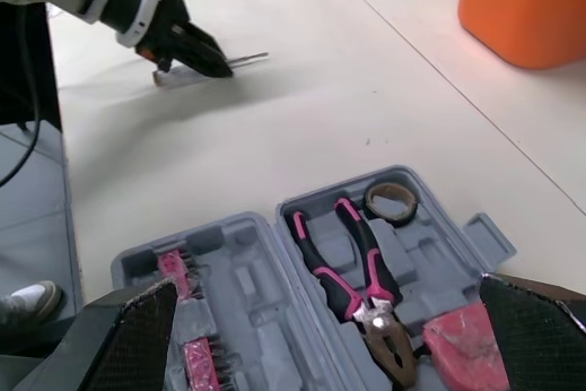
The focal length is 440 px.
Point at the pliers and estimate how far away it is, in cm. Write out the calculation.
Position in the image: (385, 333)
Opposite edges: (339, 318), (399, 287)
Size in the image = sqrt((399 - 339)**2 + (318 - 287)**2) = 68 px
Physical size ~ 4.7 cm
Depth = focal length * physical size / size in the image = 440 * 4.7 / 68 = 30.4 cm
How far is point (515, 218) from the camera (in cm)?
36.1
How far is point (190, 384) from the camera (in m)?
0.27
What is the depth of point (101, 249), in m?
0.36
